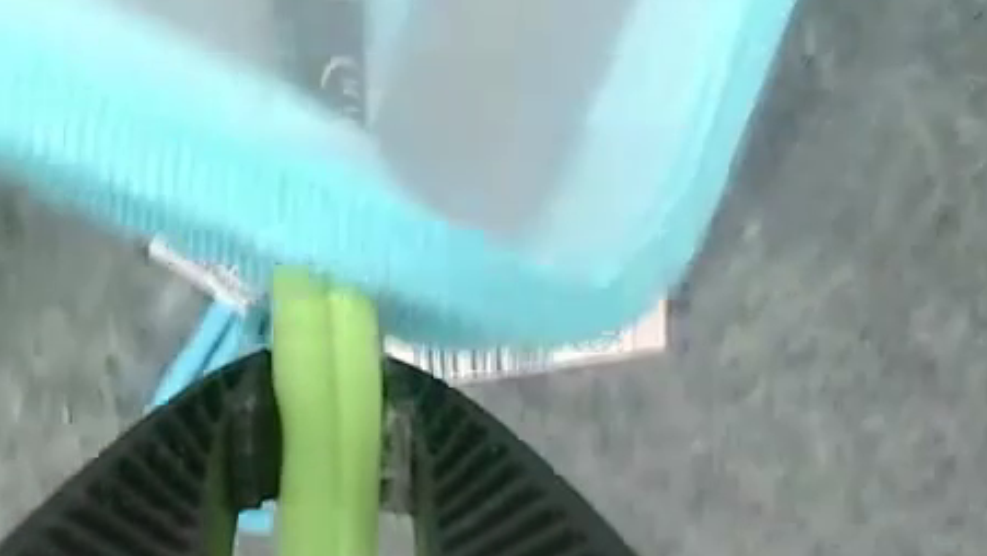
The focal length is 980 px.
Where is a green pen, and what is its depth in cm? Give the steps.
Pixel: (324, 517)
Opposite edges: (283, 438), (381, 438)
Apparent size = 381 − 283 = 98 px
Actual size ≈ 1.2 cm
Depth = focal length × actual size / apparent size = 980 × 1.2 / 98 = 12.0 cm
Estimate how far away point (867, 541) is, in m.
0.241
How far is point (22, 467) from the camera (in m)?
0.234
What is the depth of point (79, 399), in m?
0.228
